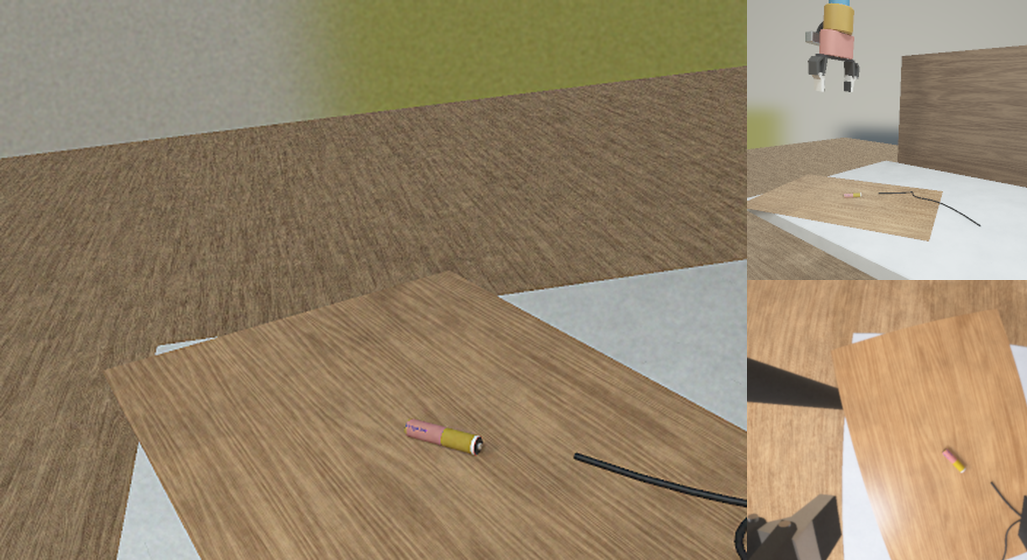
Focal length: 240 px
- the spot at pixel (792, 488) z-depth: 117.7 centimetres
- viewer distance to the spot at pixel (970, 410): 34.8 centimetres
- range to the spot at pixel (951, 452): 34.6 centimetres
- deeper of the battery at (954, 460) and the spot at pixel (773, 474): the spot at pixel (773, 474)
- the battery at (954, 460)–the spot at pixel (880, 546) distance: 19.5 centimetres
